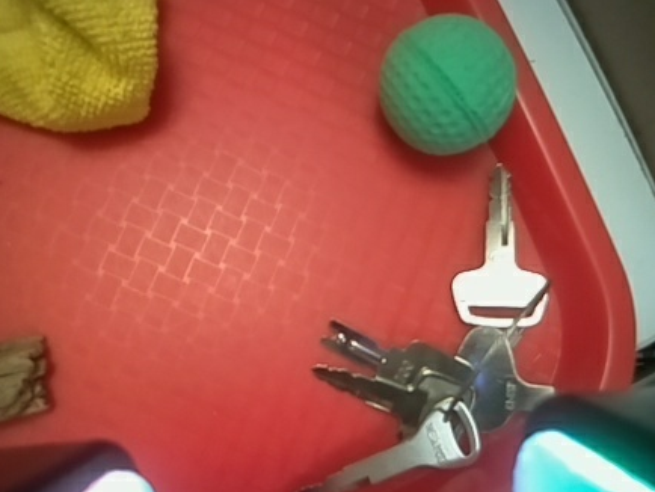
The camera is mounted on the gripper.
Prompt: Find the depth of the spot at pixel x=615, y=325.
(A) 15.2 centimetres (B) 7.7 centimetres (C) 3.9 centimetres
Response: (A) 15.2 centimetres

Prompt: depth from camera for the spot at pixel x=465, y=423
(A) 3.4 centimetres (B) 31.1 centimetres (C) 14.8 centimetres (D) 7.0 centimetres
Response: (C) 14.8 centimetres

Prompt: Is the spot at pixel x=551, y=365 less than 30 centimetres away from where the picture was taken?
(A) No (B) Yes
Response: (B) Yes

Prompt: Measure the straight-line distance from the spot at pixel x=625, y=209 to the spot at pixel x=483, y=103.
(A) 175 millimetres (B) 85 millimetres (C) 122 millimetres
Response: (B) 85 millimetres

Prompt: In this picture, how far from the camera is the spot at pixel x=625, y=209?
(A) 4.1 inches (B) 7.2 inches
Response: (B) 7.2 inches

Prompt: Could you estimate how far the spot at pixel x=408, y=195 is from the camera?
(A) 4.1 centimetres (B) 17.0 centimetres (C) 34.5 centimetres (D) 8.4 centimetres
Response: (B) 17.0 centimetres

